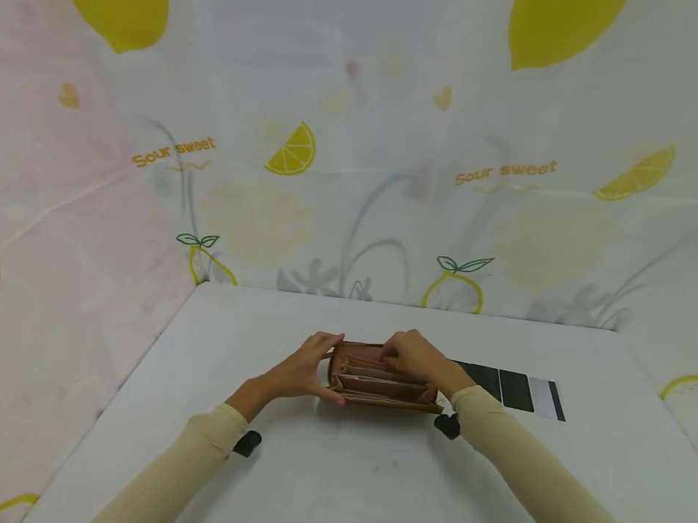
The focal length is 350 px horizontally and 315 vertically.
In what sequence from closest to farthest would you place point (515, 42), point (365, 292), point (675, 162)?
point (515, 42) < point (675, 162) < point (365, 292)

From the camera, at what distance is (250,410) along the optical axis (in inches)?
18.62

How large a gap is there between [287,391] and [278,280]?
0.348 meters

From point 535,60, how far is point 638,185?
29.6cm

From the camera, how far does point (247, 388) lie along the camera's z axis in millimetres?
503

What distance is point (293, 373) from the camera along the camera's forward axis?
51.2 centimetres

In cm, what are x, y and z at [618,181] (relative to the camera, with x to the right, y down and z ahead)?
(44.0, -14.5, 56.6)

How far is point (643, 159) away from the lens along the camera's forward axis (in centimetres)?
53.5

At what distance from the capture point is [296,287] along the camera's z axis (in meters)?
0.813

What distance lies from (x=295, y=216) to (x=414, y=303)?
1.122ft

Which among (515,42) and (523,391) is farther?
(523,391)

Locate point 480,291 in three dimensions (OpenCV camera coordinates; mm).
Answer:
(284, 72, 753)

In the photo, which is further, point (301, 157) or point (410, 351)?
point (301, 157)

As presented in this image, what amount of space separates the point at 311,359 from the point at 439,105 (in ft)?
1.526

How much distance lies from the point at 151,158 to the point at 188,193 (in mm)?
94

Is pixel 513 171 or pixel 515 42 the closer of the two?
pixel 515 42

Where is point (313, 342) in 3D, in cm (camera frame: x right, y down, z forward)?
(-5.7, 14.7, 56.6)

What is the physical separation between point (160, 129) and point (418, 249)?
526 mm

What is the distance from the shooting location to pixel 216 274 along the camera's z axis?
827 mm

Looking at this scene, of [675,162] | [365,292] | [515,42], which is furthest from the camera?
[365,292]

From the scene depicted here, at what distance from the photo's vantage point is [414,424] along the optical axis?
0.583 m

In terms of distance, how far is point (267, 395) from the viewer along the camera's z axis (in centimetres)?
49.3

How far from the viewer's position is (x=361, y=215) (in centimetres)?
67.1
